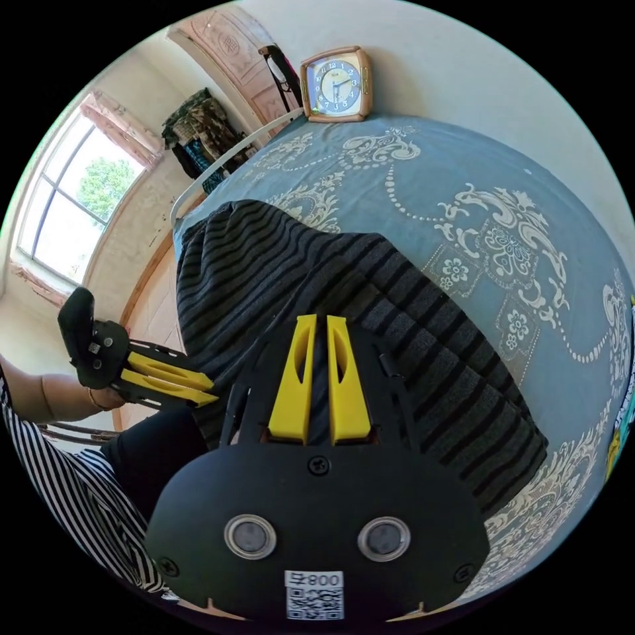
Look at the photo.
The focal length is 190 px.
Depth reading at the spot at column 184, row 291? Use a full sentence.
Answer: The photo places the spot at column 184, row 291 at a depth of 352 millimeters.
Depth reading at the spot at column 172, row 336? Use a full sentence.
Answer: The photo places the spot at column 172, row 336 at a depth of 1454 millimeters.
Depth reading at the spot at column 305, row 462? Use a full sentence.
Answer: The photo places the spot at column 305, row 462 at a depth of 45 millimeters.
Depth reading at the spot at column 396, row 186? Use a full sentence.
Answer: The photo places the spot at column 396, row 186 at a depth of 306 millimeters.
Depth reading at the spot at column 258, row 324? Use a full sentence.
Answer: The photo places the spot at column 258, row 324 at a depth of 284 millimeters.
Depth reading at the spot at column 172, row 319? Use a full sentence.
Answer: The photo places the spot at column 172, row 319 at a depth of 1547 millimeters.
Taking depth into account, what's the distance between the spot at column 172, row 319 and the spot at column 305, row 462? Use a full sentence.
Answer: The actual distance between the spot at column 172, row 319 and the spot at column 305, row 462 is close to 2130 millimeters.
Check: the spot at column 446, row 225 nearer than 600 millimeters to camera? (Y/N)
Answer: Y
